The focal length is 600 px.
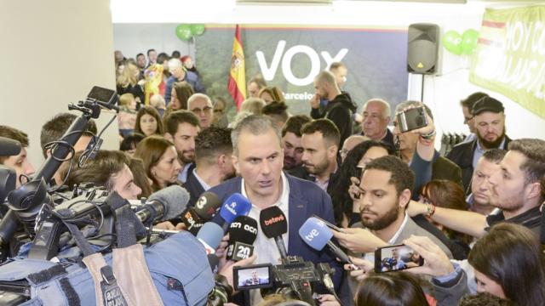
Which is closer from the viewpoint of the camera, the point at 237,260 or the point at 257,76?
the point at 237,260

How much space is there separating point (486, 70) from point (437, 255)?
732 cm

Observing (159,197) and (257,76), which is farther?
(257,76)

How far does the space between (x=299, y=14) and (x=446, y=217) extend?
28.2 feet

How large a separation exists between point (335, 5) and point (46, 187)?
29.9 feet

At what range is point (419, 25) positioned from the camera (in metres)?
10.1

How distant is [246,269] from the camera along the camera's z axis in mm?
1811

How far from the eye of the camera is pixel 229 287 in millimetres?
1870

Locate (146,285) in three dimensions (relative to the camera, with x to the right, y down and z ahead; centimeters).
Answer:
(-24, 26, 117)

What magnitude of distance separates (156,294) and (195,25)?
32.2ft

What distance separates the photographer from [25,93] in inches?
131

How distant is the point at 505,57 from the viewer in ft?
25.1

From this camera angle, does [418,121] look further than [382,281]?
Yes

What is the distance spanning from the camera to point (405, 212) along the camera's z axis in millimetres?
2572

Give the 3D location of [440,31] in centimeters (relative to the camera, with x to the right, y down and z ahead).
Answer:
(301, -217, 1079)

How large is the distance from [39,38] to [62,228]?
8.48 feet

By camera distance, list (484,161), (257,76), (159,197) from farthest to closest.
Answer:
(257,76), (484,161), (159,197)

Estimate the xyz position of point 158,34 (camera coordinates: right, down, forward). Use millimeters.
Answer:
(-2018, -2109, 10719)

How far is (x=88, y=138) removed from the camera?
318cm

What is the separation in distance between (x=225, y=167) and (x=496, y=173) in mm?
1448

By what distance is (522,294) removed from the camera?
1.78m

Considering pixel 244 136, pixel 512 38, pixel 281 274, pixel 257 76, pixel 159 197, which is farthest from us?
pixel 257 76

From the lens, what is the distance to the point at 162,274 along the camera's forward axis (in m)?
1.22
